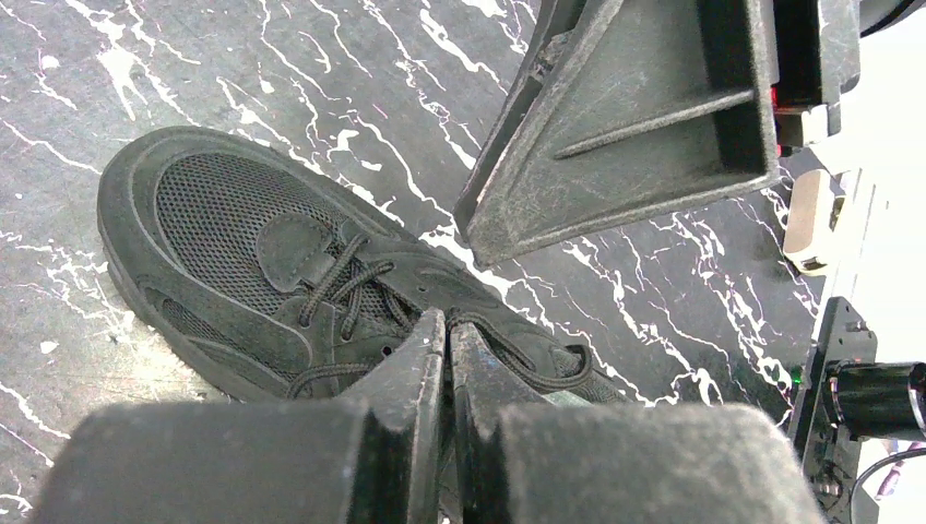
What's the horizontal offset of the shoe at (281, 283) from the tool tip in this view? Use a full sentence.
The lateral move that lines the hand up with the shoe at (281, 283) is 5.7 cm to the left.
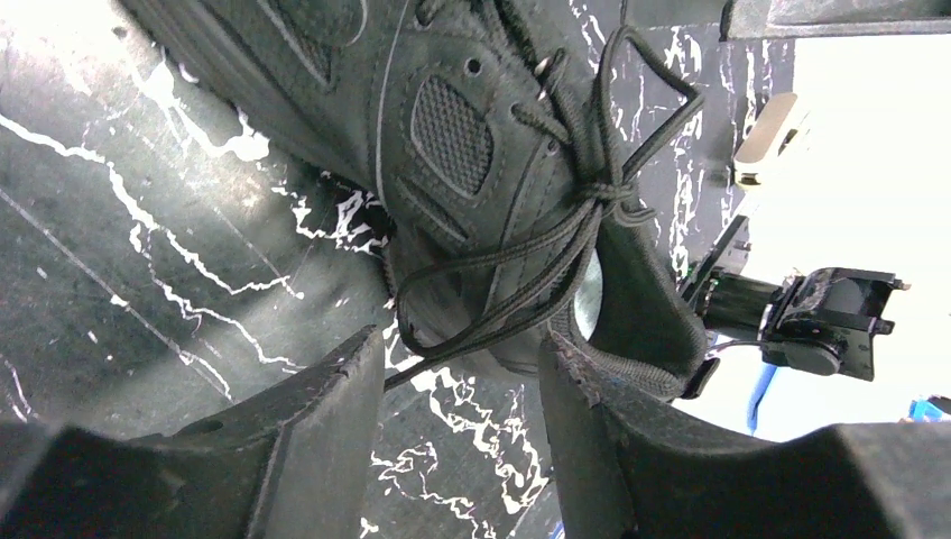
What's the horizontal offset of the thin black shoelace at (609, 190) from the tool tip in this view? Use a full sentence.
The lateral move that lines the hand up with the thin black shoelace at (609, 190) is 4.0 cm to the right.
